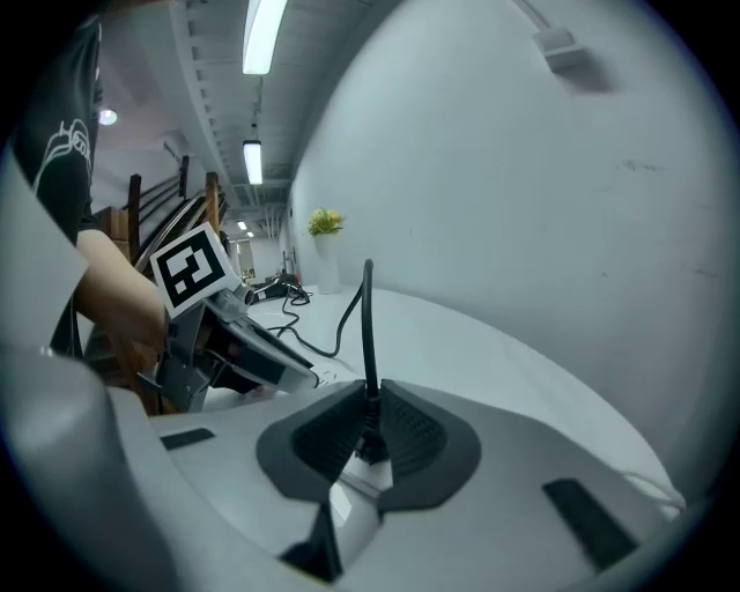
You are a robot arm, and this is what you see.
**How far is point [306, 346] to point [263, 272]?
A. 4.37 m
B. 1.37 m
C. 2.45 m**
A

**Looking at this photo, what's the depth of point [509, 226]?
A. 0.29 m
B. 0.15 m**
A

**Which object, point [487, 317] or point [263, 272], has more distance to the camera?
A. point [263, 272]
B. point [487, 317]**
A

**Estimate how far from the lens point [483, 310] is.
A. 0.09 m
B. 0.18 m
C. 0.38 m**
C

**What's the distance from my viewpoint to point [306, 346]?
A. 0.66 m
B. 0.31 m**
B

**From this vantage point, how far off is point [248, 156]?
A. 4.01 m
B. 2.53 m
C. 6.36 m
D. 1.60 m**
D

